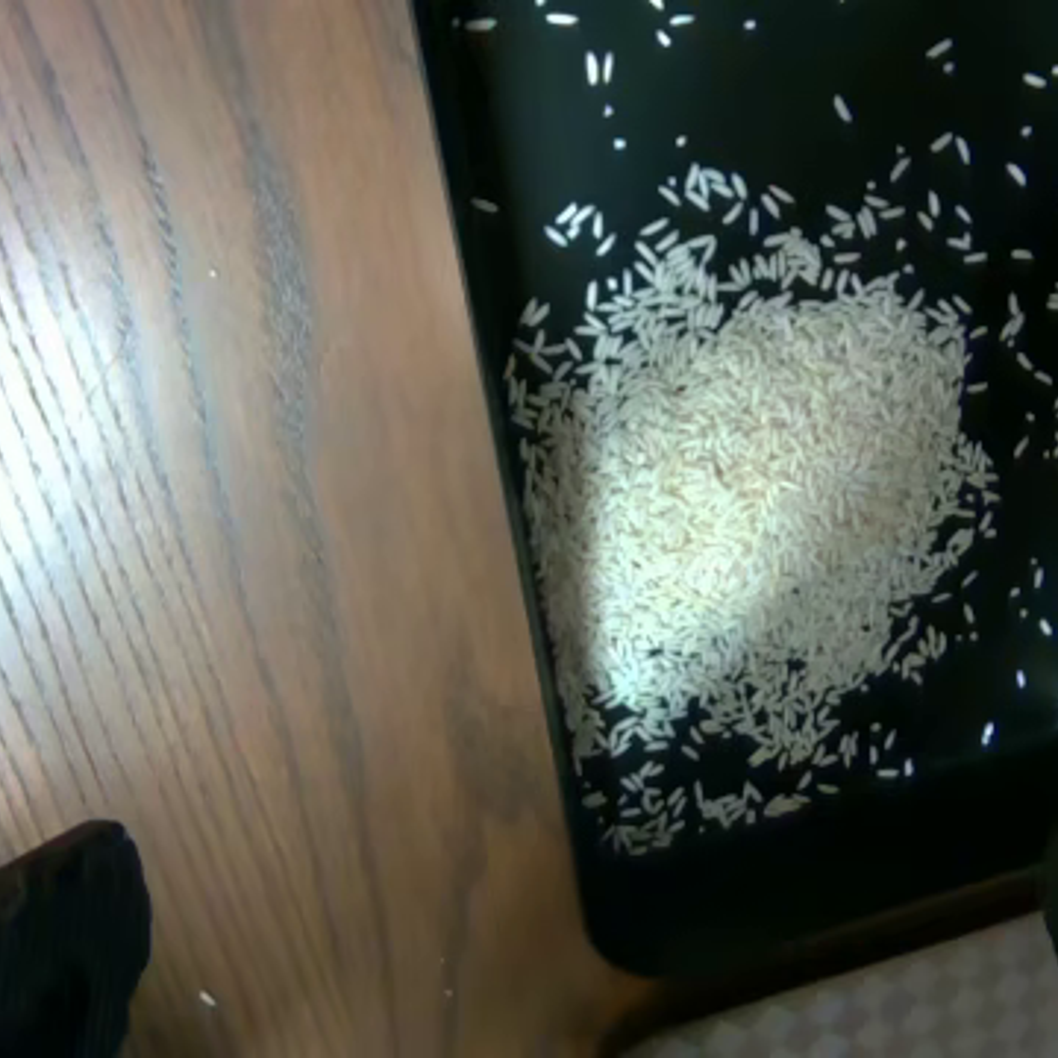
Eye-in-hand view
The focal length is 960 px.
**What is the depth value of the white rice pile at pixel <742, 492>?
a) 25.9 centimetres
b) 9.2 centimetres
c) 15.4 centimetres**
a

